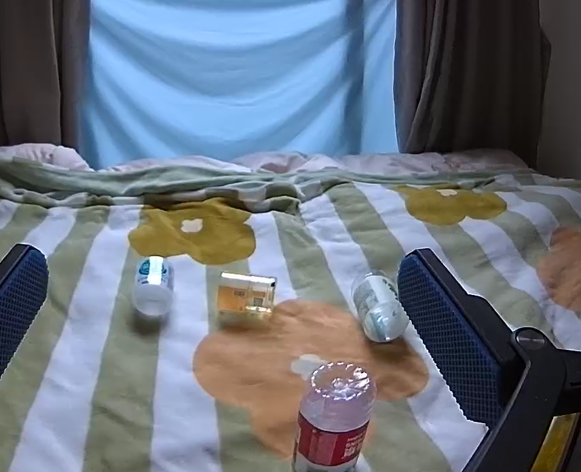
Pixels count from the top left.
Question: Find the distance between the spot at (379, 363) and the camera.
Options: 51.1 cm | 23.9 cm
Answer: 51.1 cm

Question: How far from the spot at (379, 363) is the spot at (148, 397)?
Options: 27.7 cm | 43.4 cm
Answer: 27.7 cm

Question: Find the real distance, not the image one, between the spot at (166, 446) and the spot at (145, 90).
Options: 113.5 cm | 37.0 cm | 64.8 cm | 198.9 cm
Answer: 113.5 cm

